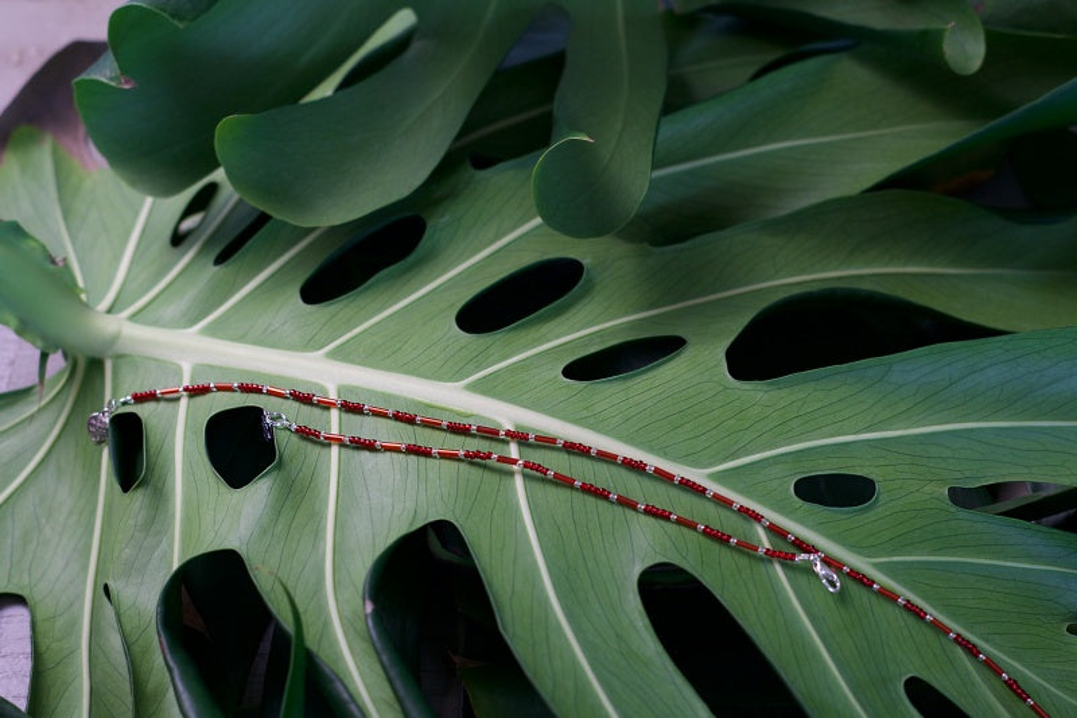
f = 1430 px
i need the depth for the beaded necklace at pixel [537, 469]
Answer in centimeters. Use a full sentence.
From the lens, the beaded necklace at pixel [537, 469] is about 40.4cm away.

